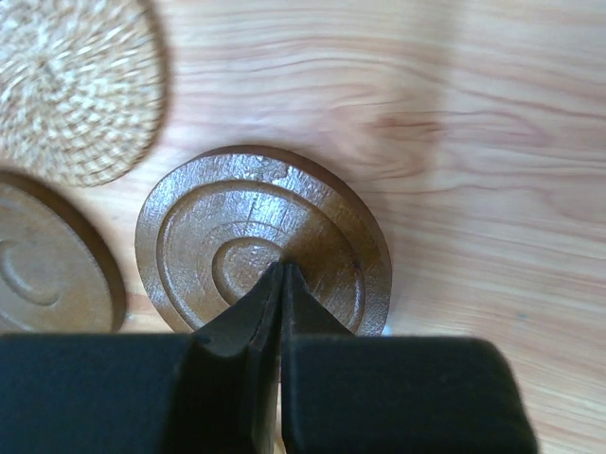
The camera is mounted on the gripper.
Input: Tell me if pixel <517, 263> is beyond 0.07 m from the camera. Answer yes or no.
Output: yes
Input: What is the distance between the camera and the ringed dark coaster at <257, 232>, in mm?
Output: Estimated at 141 mm.
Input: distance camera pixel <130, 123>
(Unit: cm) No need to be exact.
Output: The camera is 14 cm from pixel <130, 123>.
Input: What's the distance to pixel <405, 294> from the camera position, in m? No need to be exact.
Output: Roughly 0.15 m.
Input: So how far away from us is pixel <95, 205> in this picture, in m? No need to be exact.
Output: 0.17 m.
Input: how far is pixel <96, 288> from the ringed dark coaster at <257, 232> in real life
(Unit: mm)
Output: I'd say 100 mm.
